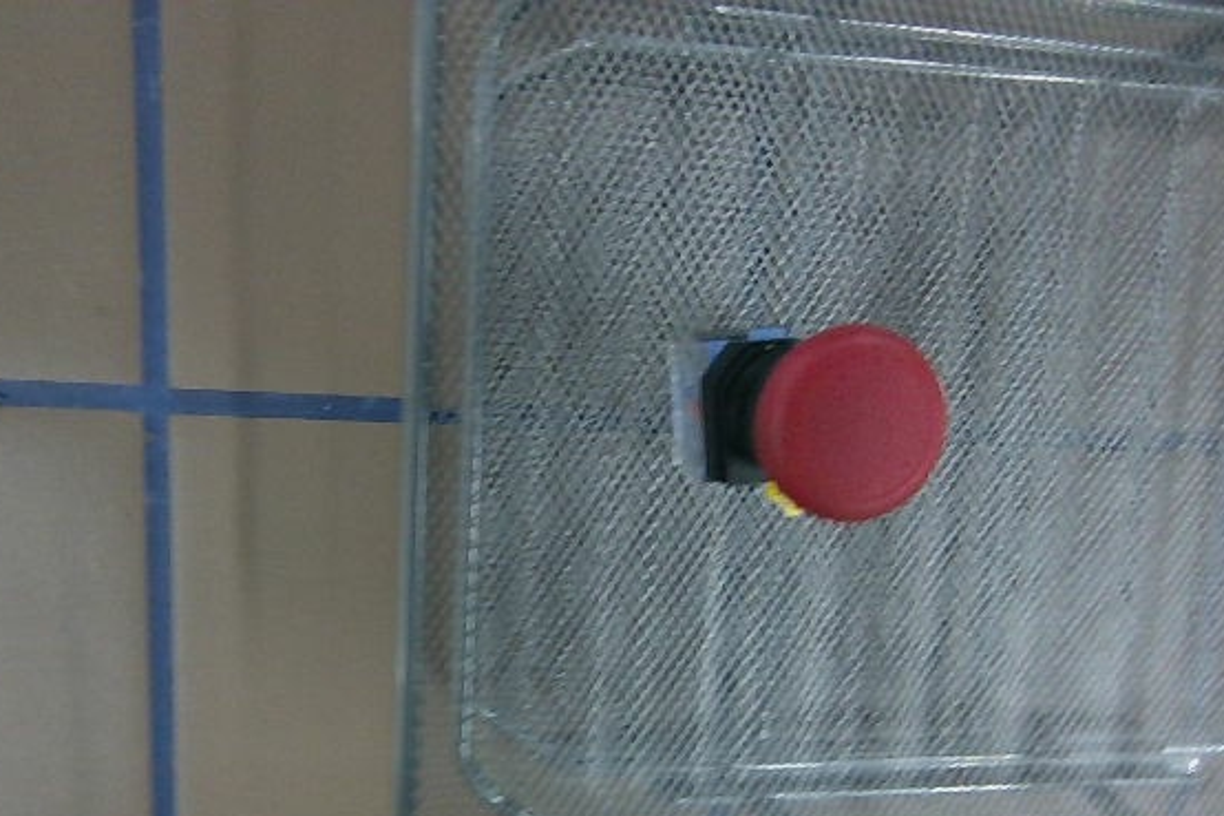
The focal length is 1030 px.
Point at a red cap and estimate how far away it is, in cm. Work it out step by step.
Position in the image: (853, 414)
Edges: (783, 492), (920, 354)
Size in pixels = sqrt((920 - 783)^2 + (492 - 354)^2) = 194 px
Actual size ≈ 3.7 cm
Depth = focal length * actual size / size in pixels = 1030 * 3.7 / 194 = 19.6 cm
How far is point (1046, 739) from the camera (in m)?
0.457
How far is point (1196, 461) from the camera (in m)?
0.448
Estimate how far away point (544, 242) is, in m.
0.395
